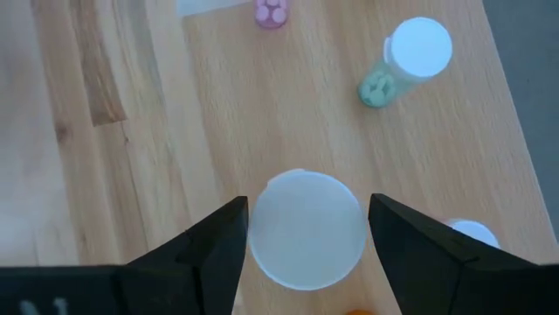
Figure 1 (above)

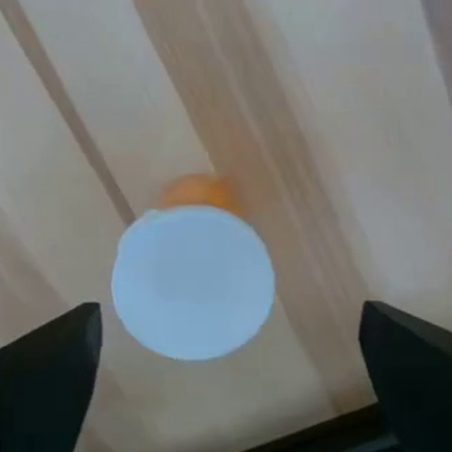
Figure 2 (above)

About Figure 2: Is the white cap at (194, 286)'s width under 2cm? No.
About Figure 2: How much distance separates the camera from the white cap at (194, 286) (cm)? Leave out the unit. 11.7
